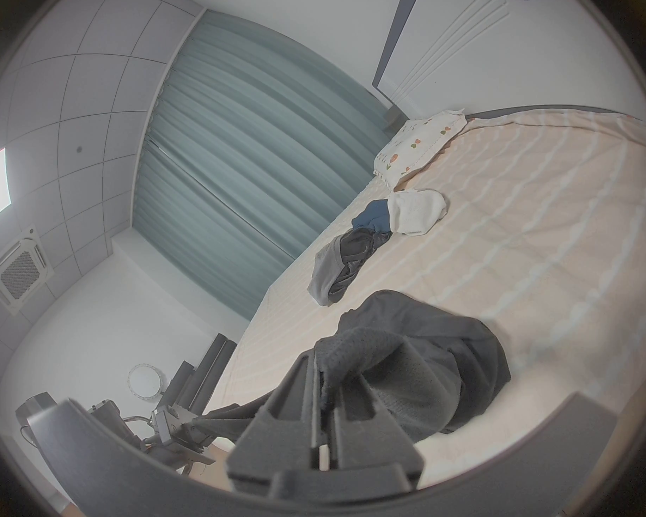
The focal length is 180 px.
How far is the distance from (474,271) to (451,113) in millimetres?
687

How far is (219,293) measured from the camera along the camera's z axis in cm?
262.2

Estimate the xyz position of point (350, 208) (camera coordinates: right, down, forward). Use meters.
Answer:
(0.189, -0.341, 1.228)

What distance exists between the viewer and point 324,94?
1.192 metres

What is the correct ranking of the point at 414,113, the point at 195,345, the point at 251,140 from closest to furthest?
the point at 414,113
the point at 251,140
the point at 195,345

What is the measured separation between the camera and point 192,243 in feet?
7.128

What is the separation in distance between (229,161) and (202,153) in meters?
0.354

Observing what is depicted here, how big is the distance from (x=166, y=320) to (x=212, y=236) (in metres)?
1.616

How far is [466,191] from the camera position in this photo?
349mm

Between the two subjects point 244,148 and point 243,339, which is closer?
point 243,339

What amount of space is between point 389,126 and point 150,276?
352.1 centimetres

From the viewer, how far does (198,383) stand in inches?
70.27

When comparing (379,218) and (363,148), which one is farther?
(363,148)

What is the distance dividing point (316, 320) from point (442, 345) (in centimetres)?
43.9

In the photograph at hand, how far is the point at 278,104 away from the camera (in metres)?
1.260

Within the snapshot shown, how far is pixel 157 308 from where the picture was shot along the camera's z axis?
217.6 cm

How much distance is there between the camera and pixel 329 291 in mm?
549

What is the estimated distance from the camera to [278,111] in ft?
4.239

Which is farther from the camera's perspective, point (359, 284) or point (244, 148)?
point (244, 148)

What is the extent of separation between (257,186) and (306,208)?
1.800 ft

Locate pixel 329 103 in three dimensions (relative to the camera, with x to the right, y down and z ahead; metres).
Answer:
(0.065, -1.282, 1.228)

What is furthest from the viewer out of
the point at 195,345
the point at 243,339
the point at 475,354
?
the point at 195,345

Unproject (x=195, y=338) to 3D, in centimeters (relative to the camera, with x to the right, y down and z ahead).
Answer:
(-197.9, 124.8, 234.0)
